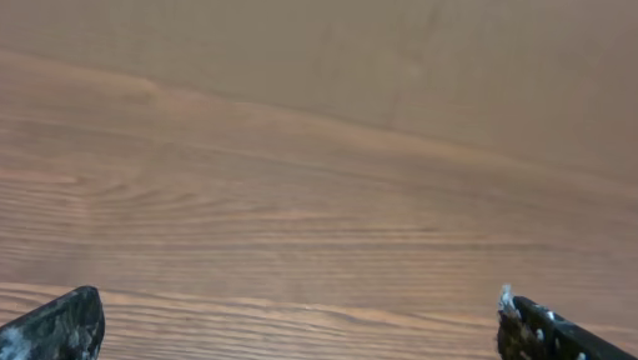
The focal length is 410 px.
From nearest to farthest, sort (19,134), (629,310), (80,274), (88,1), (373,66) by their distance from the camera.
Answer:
(80,274), (19,134), (629,310), (88,1), (373,66)

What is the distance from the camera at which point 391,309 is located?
344 mm

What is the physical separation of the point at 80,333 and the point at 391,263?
33.5 centimetres

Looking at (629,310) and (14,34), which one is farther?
(14,34)

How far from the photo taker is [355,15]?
57.5 cm

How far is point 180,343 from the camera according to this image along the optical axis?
0.862ft

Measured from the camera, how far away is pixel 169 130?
0.47 metres

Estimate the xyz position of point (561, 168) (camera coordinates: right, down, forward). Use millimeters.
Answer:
(455, -23, 772)

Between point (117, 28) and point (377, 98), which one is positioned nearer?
point (117, 28)

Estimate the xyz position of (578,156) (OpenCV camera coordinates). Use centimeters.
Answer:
(50.2, -4.5, 79.4)

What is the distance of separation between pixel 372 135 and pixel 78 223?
0.43m

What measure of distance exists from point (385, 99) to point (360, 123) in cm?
5.5

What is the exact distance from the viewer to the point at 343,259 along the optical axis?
0.38m

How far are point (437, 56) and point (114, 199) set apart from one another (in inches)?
19.90

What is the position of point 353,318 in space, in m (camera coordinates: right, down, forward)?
(0.027, 0.109, 0.324)

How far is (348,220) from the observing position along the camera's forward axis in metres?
0.43

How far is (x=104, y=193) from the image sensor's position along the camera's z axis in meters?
0.35

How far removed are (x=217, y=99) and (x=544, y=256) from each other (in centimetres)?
47.2

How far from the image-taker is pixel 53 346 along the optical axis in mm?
76

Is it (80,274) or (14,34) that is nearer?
(80,274)

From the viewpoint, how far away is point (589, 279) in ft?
1.57

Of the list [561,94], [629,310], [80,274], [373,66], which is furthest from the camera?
[561,94]

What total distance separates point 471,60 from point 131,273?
22.70 inches
